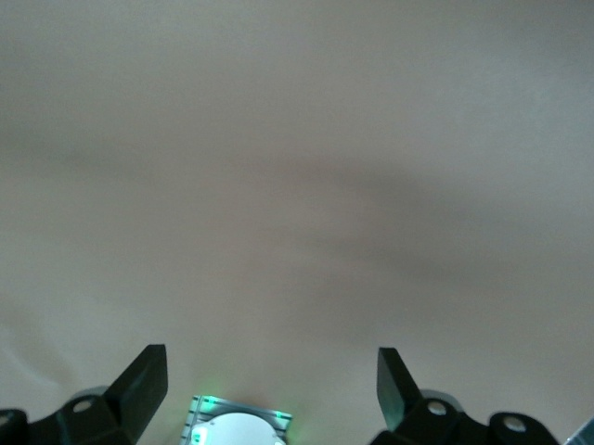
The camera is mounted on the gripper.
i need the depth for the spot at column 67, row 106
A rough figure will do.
around 0.46 metres
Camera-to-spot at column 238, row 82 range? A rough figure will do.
around 0.46 metres
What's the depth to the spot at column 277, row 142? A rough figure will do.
around 0.49 metres
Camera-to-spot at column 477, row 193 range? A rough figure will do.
around 0.53 metres
